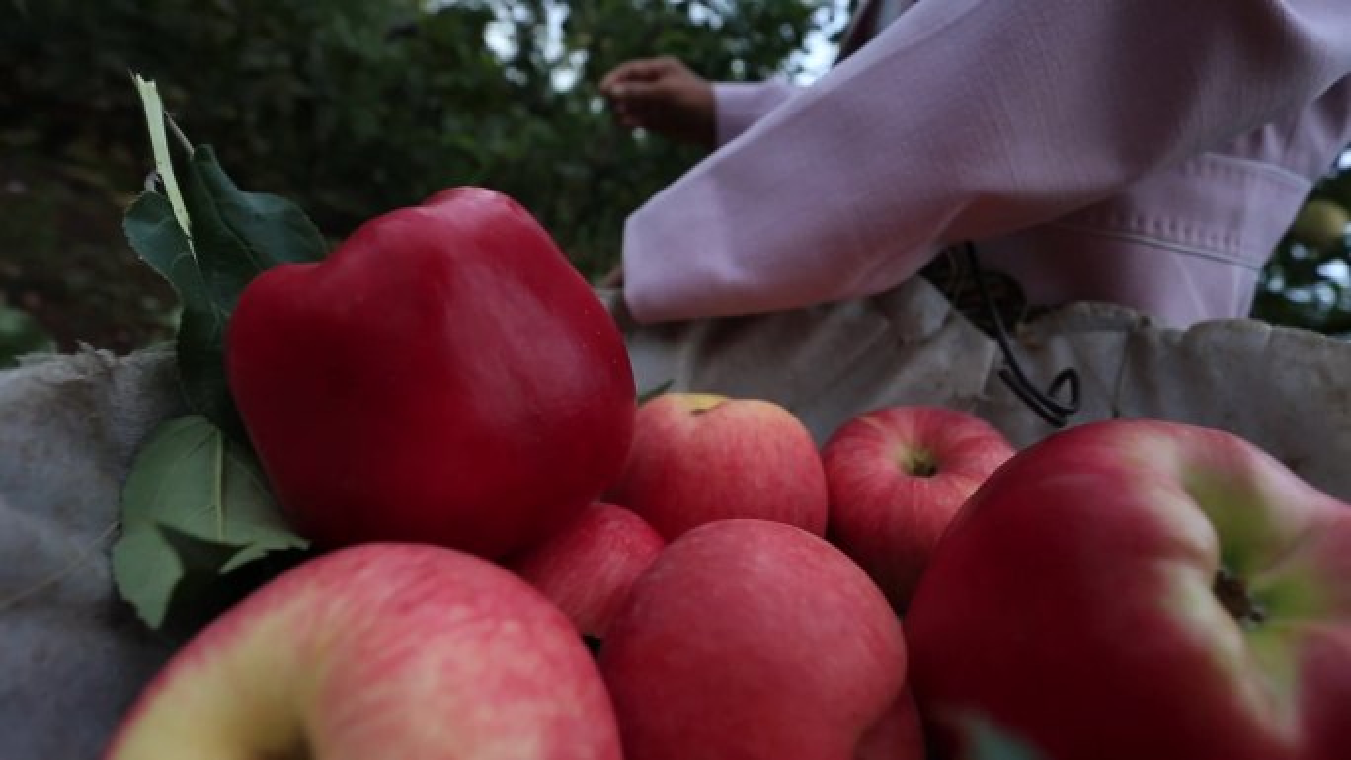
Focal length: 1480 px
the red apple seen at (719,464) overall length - 0.07 m
